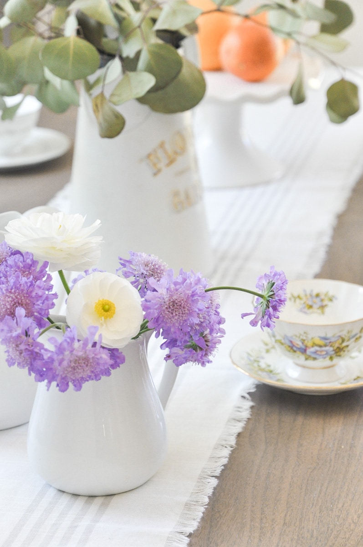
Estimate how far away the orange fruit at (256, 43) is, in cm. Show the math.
Edge pixels: (260, 13), (260, 81)
Physical size ≈ 8.5 cm
Size in pixels = 81 - 13 = 68 px
Focal length ≈ 1570 px
Depth = focal length × physical size / size in pixels = 1570 × 8.5 / 68 = 196.2 cm
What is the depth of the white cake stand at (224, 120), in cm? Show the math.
Edge pixels: (316, 58), (205, 188)
Physical size ≈ 23.6 cm
Size in pixels = √((316 - 205)² + (188 - 58)²) = 171 px
Depth = focal length × physical size / size in pixels = 1570 × 23.6 / 171 = 216.7 cm
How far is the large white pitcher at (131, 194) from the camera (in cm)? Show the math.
Edge pixels: (82, 90), (207, 275)
Physical size ≈ 20.9 cm
Size in pixels = √((207 - 82)² + (275 - 90)²) = 223 px
Depth = focal length × physical size / size in pixels = 1570 × 20.9 / 223 = 147.1 cm
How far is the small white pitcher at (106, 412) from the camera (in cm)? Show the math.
Edge pixels: (131, 341), (130, 490)
Physical size ≈ 10.8 cm
Size in pixels = √((131 - 130)² + (490 - 341)²) = 149 px
Depth = focal length × physical size / size in pixels = 1570 × 10.8 / 149 = 113.8 cm
